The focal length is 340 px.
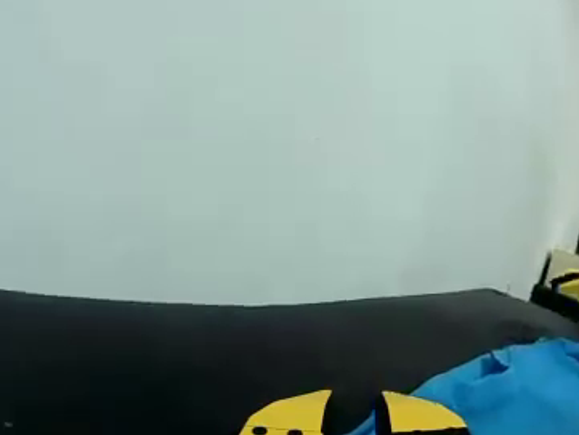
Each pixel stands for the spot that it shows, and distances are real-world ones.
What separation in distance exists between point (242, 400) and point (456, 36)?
0.502m

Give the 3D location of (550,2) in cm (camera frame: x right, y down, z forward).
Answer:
(70.2, -65.9, 61.1)

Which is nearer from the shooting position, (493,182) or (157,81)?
(157,81)

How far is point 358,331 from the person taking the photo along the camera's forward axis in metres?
0.284

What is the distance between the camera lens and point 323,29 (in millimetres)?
289

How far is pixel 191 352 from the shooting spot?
0.192 meters

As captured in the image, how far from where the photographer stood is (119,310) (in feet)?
0.715

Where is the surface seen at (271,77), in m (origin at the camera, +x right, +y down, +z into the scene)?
(-0.019, -0.120, 0.276)

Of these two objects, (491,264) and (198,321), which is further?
(491,264)

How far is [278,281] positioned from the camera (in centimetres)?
33.0

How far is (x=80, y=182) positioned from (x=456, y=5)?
50.6 cm

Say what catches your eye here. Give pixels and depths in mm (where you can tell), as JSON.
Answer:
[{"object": "white wall", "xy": [234, 66], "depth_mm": 256}, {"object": "black worktop", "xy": [26, 371]}]

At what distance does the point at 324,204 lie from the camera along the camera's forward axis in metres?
0.340

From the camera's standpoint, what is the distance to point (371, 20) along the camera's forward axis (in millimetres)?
314

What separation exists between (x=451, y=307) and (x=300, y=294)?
23.2cm

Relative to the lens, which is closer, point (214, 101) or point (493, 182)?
point (214, 101)

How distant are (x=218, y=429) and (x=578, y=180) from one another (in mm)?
1659

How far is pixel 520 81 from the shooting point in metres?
0.545
